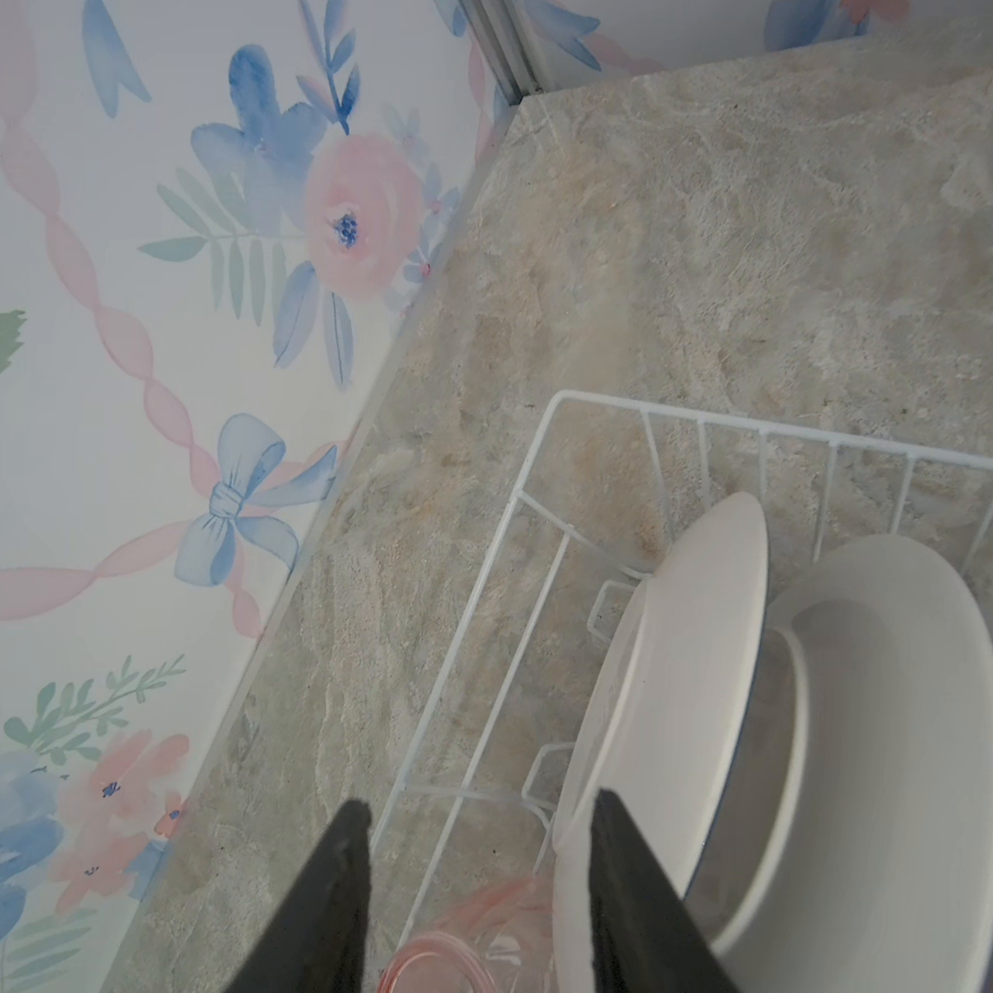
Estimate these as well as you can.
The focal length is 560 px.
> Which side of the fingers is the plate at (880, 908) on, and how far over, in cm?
9.4 cm right
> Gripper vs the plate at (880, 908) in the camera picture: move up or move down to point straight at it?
down
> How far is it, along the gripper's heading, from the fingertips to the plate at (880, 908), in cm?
1.2 cm
